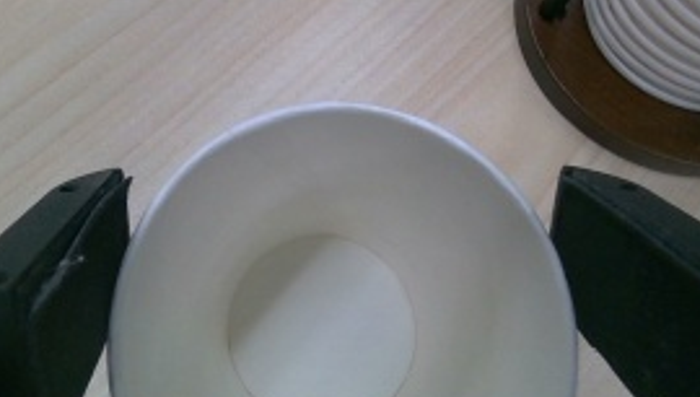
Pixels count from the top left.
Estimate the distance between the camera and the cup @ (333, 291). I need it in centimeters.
16.4 centimeters
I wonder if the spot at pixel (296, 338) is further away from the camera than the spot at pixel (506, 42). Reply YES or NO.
NO
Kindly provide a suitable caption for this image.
An empty white container viewed from above between two dark gripper fingers.
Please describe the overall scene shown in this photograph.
A plain white, round, open container is seen from above, positioned between two dark gripper fingers over a light wood-grain surface. In the upper right corner, part of a round brown base is visible, with a pale, ridged object resting on it.
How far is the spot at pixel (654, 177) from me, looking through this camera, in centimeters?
18.5 centimeters
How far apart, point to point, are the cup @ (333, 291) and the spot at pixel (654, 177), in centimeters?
10.6 centimeters
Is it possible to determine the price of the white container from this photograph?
No, its price cannot be determined.
